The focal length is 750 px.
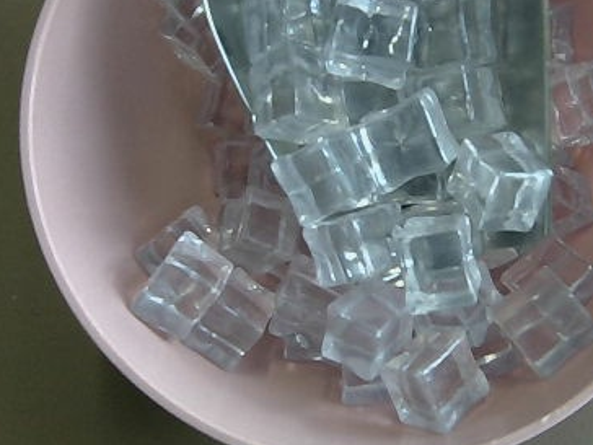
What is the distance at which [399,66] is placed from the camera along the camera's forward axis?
220 mm

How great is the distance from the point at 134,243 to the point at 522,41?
0.143 metres

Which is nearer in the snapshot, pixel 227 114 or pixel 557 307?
pixel 557 307

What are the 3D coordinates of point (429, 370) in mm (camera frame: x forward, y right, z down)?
(222, 40, 44)

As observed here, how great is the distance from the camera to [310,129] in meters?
0.223

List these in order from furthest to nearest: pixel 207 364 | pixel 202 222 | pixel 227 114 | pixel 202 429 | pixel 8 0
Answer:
1. pixel 8 0
2. pixel 227 114
3. pixel 202 222
4. pixel 207 364
5. pixel 202 429

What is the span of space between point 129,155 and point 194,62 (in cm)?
4.2

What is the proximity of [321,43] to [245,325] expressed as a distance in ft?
0.306

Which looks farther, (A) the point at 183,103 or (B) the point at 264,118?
(A) the point at 183,103

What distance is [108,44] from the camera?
0.825 feet

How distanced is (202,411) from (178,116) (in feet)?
0.405

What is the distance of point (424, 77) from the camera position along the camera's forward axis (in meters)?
0.223

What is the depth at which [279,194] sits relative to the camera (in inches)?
9.71

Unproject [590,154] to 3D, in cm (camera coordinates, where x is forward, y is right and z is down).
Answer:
(26.7, 10.7, -2.5)

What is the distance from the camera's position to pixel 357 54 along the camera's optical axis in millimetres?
221

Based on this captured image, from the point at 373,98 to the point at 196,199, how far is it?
98 mm

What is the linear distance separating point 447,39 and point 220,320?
0.114 meters

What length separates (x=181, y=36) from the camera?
26.9cm

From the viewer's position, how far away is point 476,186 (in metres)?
0.217

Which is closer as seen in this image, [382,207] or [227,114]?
[382,207]

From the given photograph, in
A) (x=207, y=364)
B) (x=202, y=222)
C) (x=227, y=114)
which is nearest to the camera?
(x=207, y=364)

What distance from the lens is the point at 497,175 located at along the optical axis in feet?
0.695

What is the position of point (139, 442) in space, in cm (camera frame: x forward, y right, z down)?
(30.6, -6.2, 8.8)
